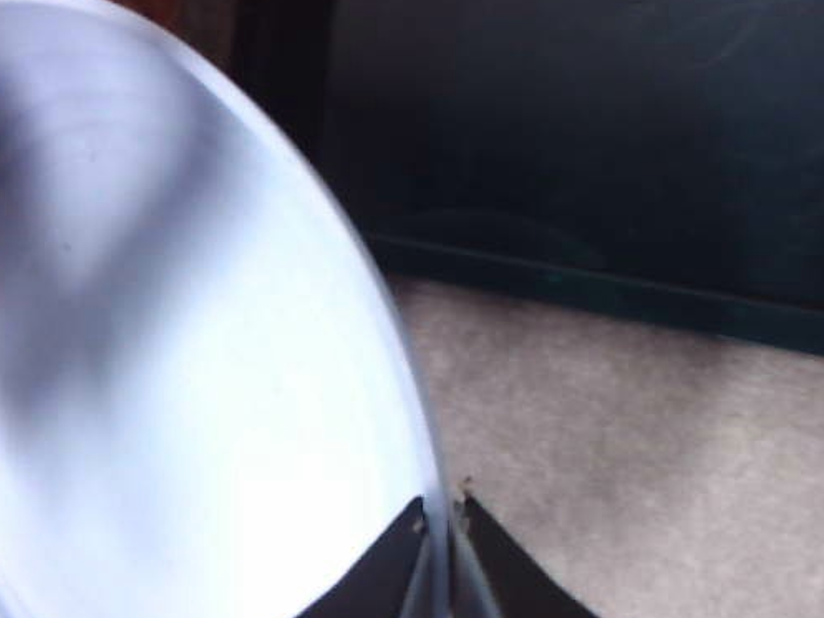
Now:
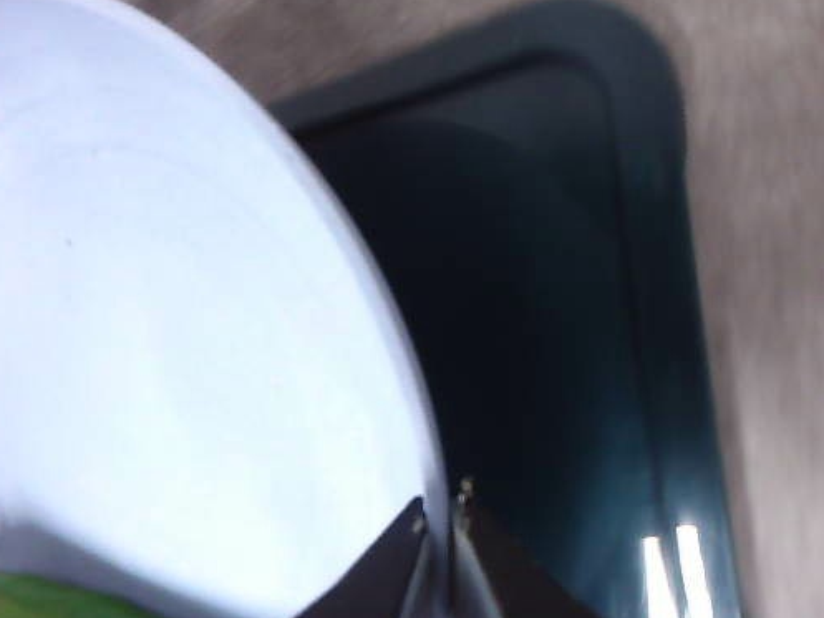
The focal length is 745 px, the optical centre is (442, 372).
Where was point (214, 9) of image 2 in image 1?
out of view
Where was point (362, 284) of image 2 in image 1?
moved
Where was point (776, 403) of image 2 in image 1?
out of view
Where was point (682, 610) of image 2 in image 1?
out of view
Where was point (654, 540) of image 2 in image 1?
out of view
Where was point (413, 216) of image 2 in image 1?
out of view
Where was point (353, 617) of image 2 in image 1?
on the gripper
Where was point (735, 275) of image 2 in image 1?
out of view
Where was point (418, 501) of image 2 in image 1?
on the gripper
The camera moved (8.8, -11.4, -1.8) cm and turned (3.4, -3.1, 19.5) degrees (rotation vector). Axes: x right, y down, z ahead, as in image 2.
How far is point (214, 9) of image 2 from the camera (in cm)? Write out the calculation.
In image 1: out of view, so can't triangulate
Depth: about 20.4 cm
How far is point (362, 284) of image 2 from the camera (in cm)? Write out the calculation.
In image 1: it moved, so can't triangulate
Depth: about 11.7 cm
